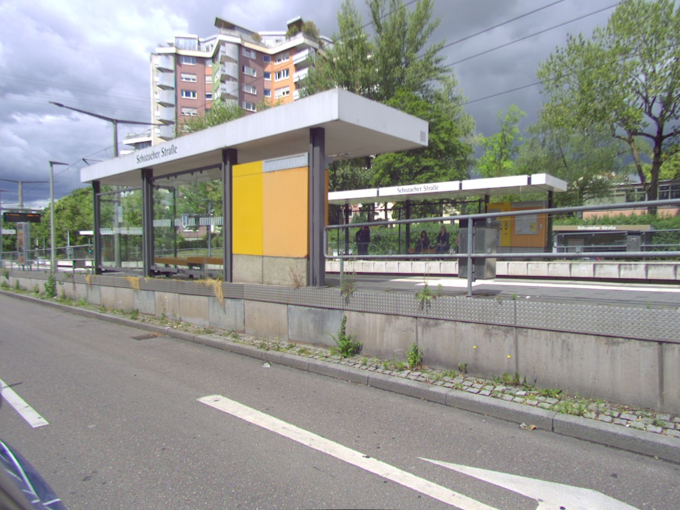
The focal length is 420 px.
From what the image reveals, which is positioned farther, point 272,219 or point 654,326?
point 272,219

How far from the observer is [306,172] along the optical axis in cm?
637

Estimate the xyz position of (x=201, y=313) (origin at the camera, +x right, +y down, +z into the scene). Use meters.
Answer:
(-2.71, 1.11, 8.41)

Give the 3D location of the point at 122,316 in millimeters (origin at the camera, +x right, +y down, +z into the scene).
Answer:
(-5218, 1432, 10362)

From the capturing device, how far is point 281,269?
678 cm

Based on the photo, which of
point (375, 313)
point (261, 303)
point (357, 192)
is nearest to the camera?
point (375, 313)

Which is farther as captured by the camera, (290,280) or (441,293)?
(290,280)

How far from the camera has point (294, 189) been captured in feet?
21.4

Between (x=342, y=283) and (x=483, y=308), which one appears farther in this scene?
(x=342, y=283)

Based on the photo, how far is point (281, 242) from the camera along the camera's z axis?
679cm

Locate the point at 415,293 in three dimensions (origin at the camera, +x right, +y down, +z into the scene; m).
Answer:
(0.92, 0.45, 5.18)

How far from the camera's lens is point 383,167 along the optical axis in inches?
1368

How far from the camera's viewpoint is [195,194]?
61.7m

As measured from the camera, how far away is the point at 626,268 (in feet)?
35.8

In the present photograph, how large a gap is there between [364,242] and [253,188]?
39.4ft

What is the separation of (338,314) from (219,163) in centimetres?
522

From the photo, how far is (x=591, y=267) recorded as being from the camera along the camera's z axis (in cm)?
1147

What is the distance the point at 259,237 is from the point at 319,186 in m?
1.62

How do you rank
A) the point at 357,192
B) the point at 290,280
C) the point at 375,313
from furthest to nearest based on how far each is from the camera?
the point at 357,192
the point at 290,280
the point at 375,313

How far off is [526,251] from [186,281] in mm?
6956

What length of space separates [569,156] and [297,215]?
34.7 m

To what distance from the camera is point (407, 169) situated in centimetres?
3473

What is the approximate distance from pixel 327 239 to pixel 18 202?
53.5 meters
